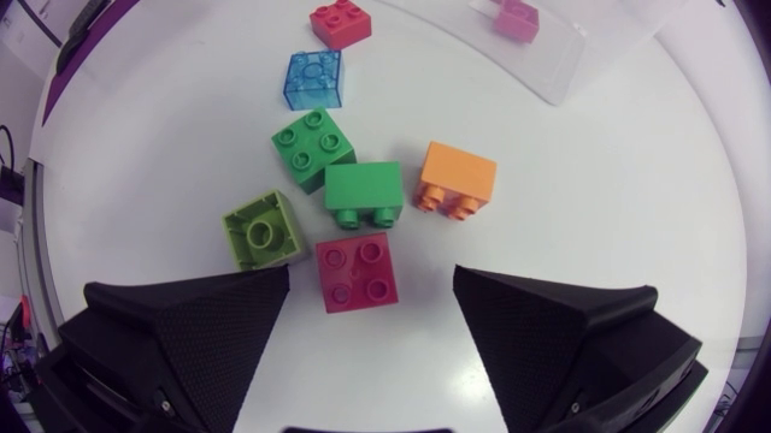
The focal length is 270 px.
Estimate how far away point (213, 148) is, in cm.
15.1
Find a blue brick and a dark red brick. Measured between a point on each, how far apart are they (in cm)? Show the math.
Blue brick: pixel (316, 78), depth ≈ 13.9 cm
Dark red brick: pixel (357, 271), depth ≈ 11.3 cm
Gap across the image ≈ 10.1 cm
Depth gap = 13.9 − 11.3 = 2.6 cm
Distance = √(gap across the image² + depth gap²) = √(10.1² + 2.6²) = 10.4 cm
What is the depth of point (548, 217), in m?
0.136
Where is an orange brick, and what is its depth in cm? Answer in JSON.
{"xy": [458, 181], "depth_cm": 11.0}
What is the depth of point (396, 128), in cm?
15.1
